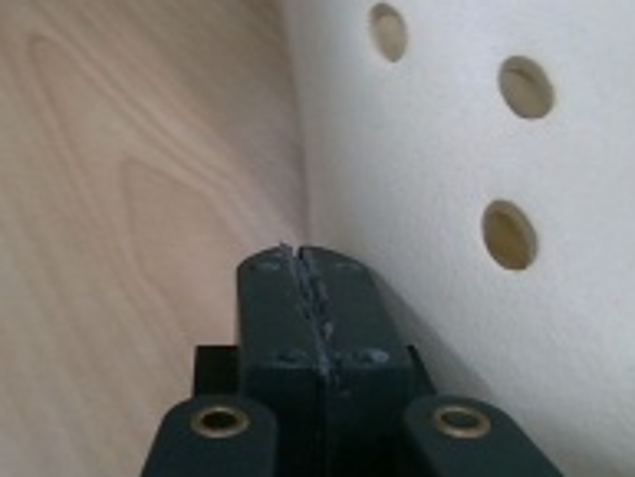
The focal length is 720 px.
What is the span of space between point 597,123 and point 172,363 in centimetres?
9.4

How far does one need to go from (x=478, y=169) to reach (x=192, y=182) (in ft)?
0.285

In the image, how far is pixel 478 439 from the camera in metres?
0.071

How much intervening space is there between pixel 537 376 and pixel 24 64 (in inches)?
6.64

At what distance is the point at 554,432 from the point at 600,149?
42mm

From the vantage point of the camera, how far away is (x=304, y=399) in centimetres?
7.9

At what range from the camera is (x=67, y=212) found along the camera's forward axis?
174mm

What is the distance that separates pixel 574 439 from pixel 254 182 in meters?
0.101

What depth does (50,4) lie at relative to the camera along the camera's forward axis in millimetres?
211

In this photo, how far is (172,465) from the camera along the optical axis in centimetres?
6.3

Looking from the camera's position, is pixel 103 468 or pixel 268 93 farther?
pixel 268 93

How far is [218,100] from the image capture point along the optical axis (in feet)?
0.612

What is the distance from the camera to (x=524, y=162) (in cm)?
10.7

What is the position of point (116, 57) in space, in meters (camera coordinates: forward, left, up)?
(0.198, 0.056, 0.051)

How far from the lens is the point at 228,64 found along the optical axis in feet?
0.630

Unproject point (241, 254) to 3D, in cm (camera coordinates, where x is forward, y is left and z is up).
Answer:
(16.4, 1.8, -0.4)

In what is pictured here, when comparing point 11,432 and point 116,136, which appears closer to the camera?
point 11,432

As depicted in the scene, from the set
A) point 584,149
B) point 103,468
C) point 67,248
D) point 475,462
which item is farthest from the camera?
point 67,248

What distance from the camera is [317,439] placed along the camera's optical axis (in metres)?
0.080

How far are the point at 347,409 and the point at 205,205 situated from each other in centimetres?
10.1

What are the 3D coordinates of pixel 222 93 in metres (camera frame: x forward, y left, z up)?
(0.187, 0.025, 0.038)

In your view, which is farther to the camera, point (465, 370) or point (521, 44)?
point (521, 44)

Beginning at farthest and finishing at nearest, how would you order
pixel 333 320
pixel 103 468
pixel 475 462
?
pixel 103 468 > pixel 333 320 > pixel 475 462
